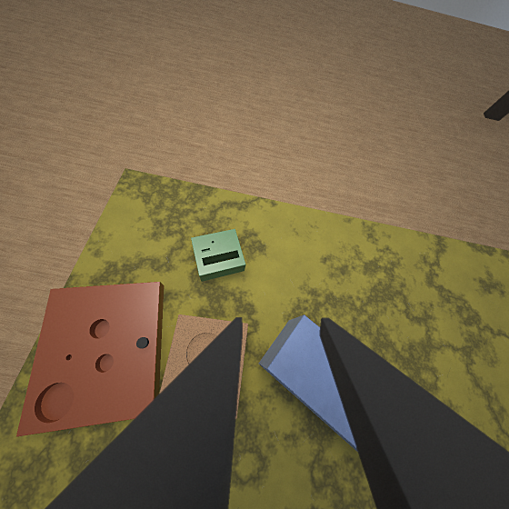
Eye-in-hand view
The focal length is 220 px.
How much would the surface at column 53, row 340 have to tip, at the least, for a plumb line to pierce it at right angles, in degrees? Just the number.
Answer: 0
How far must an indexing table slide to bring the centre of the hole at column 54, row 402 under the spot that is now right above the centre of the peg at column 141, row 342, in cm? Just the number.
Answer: 12
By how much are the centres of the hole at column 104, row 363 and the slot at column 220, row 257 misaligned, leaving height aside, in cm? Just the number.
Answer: 22
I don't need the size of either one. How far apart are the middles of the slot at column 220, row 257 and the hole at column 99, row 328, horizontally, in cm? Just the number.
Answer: 20
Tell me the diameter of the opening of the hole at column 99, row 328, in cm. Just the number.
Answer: 3
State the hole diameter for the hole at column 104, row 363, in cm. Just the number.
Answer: 2
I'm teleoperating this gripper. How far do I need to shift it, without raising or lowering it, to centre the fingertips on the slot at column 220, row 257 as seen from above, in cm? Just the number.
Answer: 13
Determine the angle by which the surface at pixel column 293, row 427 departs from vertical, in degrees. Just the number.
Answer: 90
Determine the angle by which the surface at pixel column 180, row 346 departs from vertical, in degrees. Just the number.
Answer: 90
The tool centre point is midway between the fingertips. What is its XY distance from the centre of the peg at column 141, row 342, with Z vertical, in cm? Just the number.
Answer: 14
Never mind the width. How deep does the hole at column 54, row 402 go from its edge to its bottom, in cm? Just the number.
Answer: 1
